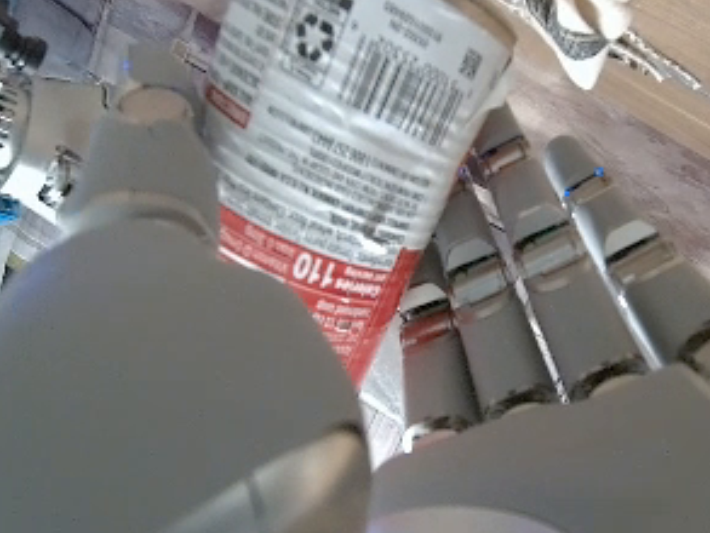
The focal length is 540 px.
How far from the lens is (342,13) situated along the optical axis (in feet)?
0.304

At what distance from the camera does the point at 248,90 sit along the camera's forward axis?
0.102 m

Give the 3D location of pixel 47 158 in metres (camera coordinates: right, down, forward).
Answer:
(-0.149, -0.049, 0.291)

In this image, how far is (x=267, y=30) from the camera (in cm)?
9.9

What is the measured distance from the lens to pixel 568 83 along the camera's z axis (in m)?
0.653

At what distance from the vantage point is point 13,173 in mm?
284

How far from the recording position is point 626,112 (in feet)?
2.067

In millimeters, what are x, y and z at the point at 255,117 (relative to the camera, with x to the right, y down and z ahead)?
(-17, -25, 102)

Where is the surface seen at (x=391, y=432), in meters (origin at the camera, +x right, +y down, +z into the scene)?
(0.059, 0.225, 0.793)

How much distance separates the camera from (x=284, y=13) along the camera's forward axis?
9.6 centimetres

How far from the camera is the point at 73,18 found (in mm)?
950

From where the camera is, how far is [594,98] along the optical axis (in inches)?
25.29
